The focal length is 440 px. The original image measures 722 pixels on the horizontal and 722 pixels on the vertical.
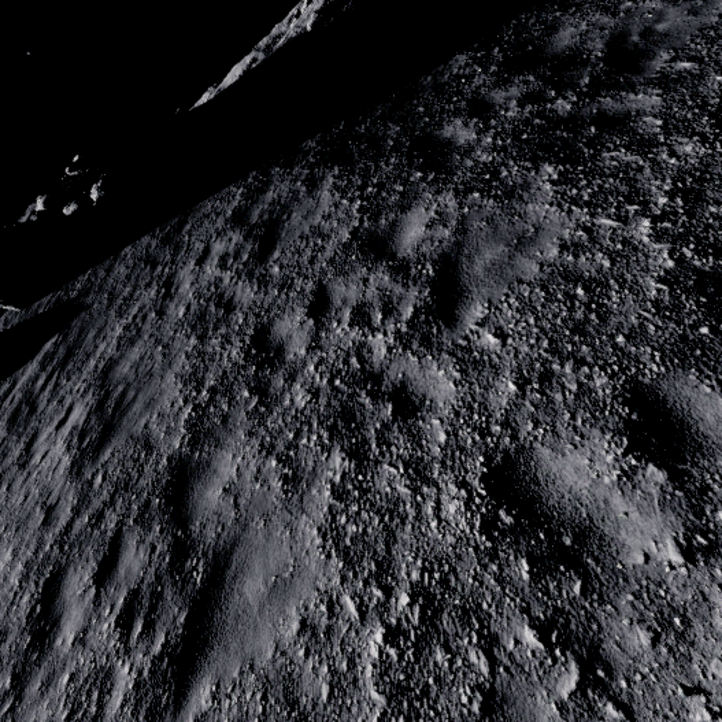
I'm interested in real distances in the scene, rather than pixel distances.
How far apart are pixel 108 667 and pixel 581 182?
6950mm

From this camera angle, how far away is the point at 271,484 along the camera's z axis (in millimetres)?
4665

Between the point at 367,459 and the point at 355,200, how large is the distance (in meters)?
4.56

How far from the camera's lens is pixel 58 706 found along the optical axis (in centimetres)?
450

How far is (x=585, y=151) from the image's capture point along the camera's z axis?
4.98m

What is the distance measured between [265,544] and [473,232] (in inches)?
160

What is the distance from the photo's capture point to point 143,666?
421 centimetres

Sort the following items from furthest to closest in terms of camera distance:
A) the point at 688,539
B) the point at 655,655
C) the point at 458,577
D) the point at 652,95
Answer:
the point at 652,95, the point at 458,577, the point at 688,539, the point at 655,655

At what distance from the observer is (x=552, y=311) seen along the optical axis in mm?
3989

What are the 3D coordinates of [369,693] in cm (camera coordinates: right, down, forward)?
(5, 222, 308)

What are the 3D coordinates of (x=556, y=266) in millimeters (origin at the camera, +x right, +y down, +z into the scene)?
(1882, -923, 4250)

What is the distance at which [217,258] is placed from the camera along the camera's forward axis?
337 inches

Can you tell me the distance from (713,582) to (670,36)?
6328mm

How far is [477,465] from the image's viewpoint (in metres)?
3.57

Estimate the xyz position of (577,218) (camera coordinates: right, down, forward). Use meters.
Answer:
(2.20, -1.46, 4.46)

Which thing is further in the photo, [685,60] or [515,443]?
[685,60]

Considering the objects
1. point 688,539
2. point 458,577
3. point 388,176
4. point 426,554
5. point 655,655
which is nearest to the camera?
point 655,655

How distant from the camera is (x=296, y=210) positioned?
7.90 metres

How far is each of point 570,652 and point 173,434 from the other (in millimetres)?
5199

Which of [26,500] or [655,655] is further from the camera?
[26,500]

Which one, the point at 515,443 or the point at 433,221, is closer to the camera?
the point at 515,443

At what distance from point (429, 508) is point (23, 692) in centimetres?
501

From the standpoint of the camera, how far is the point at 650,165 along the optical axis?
437cm
